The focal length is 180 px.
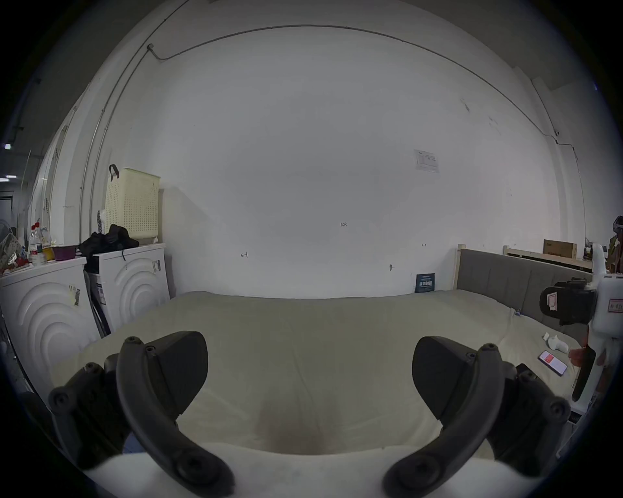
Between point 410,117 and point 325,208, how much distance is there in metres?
1.06

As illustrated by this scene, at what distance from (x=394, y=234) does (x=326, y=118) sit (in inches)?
37.26

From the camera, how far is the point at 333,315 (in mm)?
892

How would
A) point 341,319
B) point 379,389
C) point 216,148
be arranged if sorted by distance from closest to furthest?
point 379,389 → point 341,319 → point 216,148

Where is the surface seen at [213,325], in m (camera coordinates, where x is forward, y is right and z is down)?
(0.704, -0.437, 0.340)

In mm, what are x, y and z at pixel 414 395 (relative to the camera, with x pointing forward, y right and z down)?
(334, 272, 386)

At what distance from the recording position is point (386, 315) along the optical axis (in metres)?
0.86

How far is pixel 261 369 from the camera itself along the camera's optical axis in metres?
0.47

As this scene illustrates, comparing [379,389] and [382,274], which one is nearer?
[379,389]

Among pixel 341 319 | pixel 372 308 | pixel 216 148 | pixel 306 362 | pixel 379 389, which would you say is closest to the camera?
pixel 379 389

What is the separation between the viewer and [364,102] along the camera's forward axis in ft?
3.49

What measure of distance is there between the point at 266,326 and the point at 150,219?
112.1 cm

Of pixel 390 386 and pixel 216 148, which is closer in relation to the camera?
pixel 390 386

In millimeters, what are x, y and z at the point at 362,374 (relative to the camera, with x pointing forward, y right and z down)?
(452, 151, 372)

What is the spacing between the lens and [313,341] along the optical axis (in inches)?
25.60

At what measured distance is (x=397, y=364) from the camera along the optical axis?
0.47 metres

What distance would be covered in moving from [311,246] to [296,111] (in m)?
0.97

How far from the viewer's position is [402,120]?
1082mm

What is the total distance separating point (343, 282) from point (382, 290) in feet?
0.96

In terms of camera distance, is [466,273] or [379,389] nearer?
[379,389]

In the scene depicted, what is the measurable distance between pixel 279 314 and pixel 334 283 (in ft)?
1.47

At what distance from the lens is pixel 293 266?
1.18m

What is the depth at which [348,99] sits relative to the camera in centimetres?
105.8
